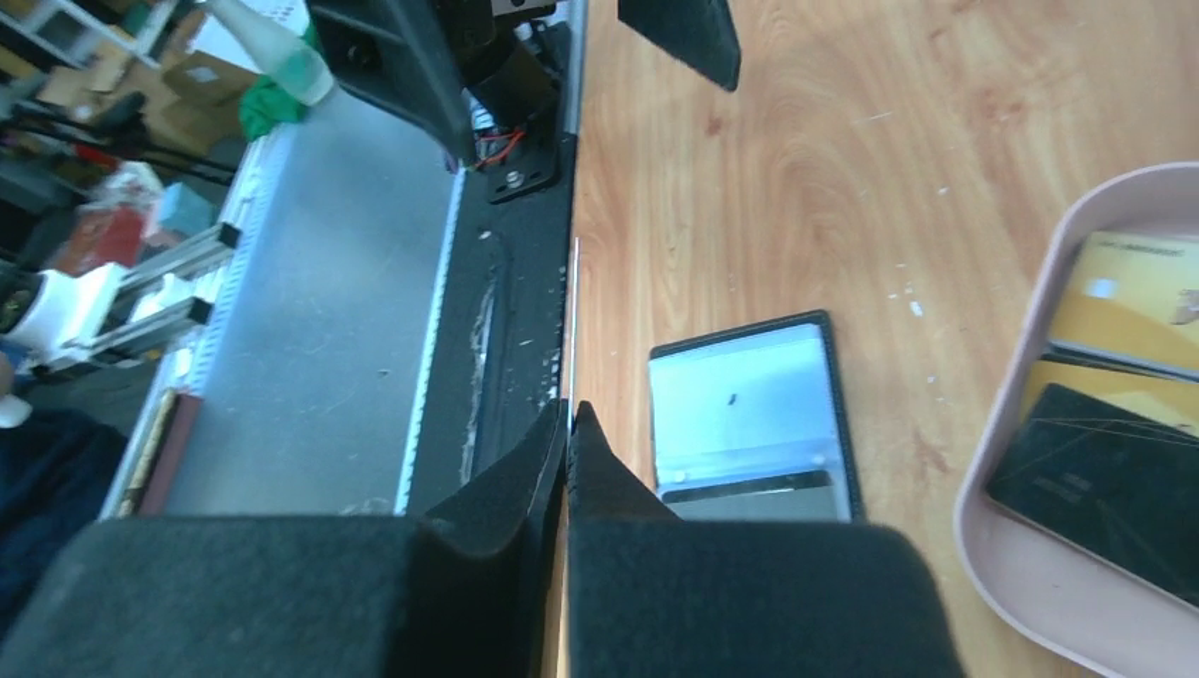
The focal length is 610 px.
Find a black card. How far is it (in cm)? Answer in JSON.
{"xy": [1096, 473], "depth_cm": 22.6}
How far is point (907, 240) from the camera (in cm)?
31.9
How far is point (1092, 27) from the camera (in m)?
0.317
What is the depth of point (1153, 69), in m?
0.292
